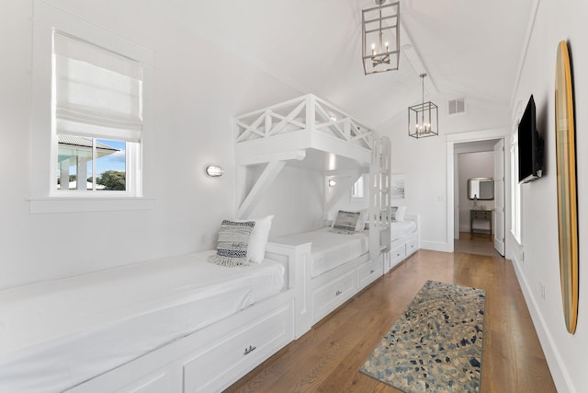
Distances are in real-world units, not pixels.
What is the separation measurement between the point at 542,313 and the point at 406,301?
125 centimetres

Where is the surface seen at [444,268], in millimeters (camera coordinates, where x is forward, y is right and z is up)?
(4699, 2632, -1256)

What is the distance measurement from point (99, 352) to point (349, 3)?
3.86 m

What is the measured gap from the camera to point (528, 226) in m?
3.04

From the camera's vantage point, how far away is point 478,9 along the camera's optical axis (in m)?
2.82

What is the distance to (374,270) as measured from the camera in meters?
4.06

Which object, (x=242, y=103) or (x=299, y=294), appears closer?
(x=299, y=294)

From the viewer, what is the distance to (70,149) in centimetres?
216

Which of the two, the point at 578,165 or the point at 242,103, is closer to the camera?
the point at 578,165

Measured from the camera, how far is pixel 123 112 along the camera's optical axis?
7.66 ft

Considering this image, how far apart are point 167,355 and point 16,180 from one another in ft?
5.13

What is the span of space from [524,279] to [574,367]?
2385mm

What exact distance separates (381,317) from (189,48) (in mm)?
3455

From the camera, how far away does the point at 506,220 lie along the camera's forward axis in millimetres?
5375

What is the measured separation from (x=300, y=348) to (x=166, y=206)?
5.87 ft

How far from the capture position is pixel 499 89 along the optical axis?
4762 millimetres

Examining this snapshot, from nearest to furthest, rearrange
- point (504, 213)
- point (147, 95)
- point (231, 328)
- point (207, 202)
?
point (231, 328) → point (147, 95) → point (207, 202) → point (504, 213)

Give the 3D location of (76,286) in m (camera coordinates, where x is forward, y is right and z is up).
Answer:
(1.80, -1.46, -0.60)

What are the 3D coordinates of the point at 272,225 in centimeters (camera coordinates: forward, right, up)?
(386, -31, -42)

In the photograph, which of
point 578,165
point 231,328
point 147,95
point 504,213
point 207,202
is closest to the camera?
point 578,165

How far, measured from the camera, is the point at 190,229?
280 cm

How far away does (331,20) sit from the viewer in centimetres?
328

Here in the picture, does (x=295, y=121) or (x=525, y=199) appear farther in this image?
(x=525, y=199)
